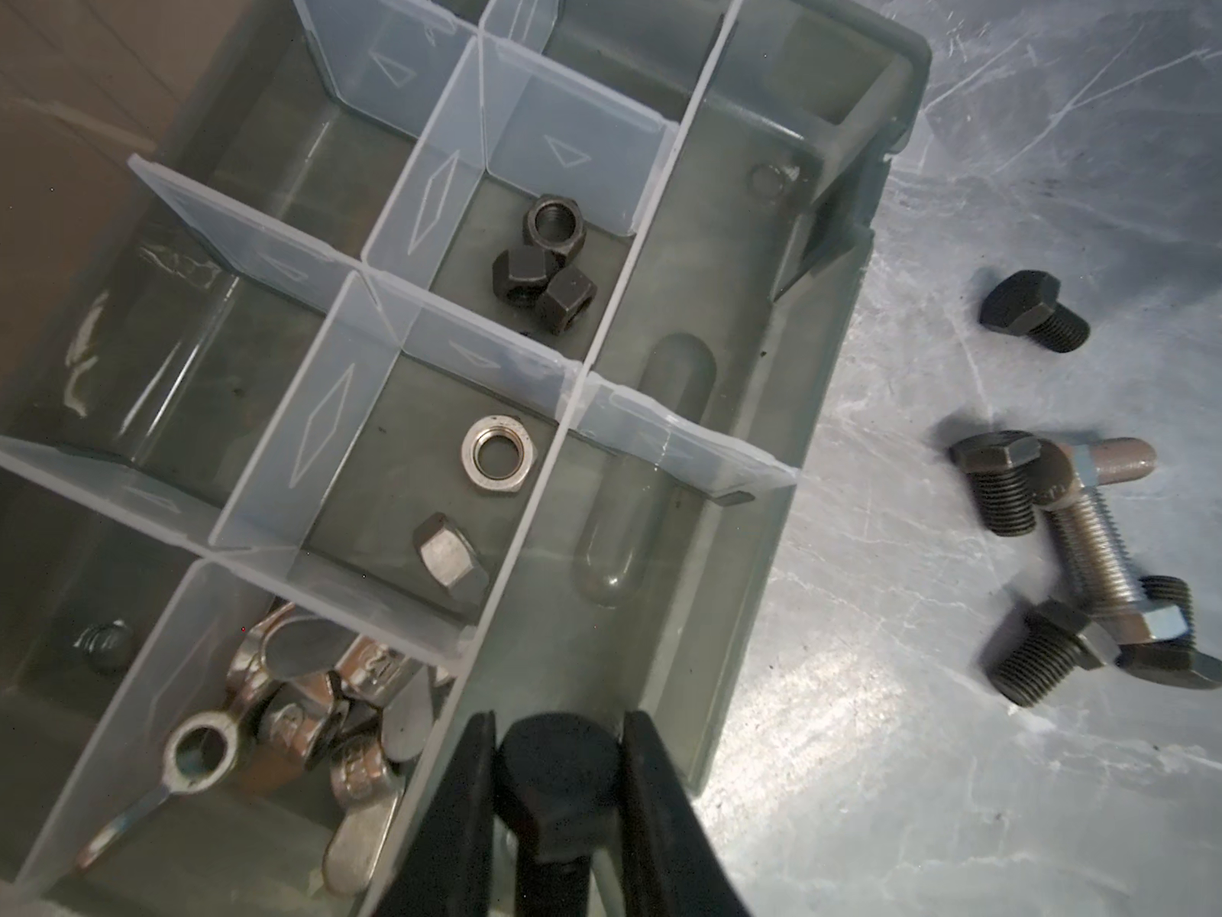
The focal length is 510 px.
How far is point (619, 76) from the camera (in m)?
0.209
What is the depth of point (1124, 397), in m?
0.210
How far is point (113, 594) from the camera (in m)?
0.163
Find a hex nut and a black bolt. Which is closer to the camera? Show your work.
Hex nut: at (569, 294), depth ≈ 16.9 cm
Black bolt: at (1022, 307), depth ≈ 19.3 cm
Comparison: 16.9 < 19.3
Closer to the camera: hex nut
